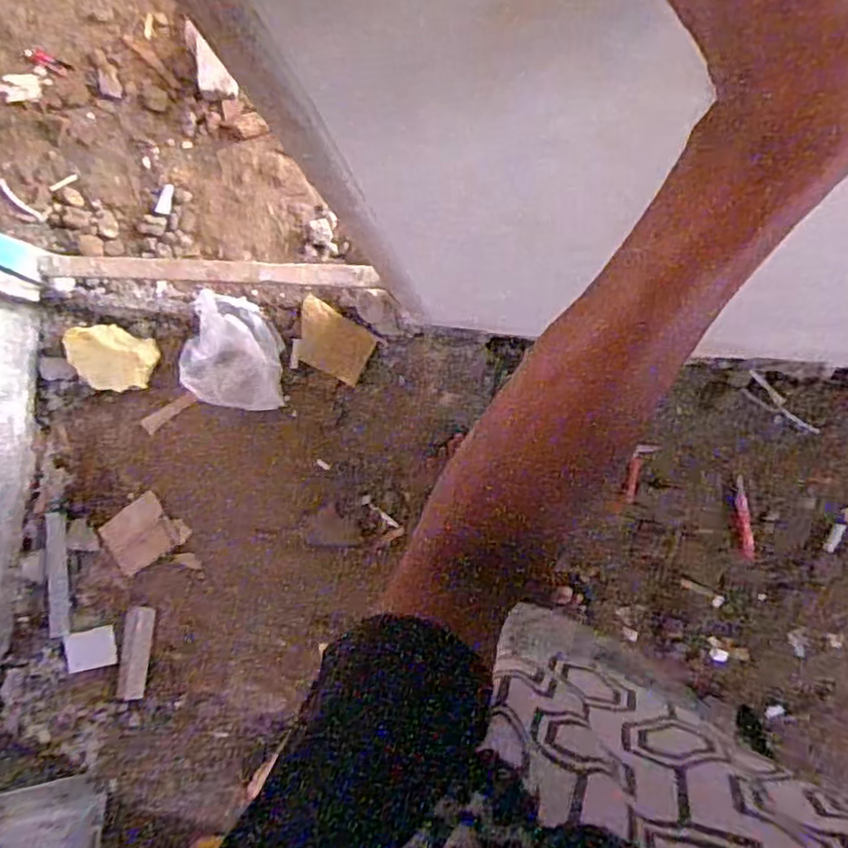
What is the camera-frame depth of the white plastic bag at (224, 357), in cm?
144.7
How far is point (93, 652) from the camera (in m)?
1.42
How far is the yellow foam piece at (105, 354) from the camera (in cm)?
143.8
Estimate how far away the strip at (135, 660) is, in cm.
143.1
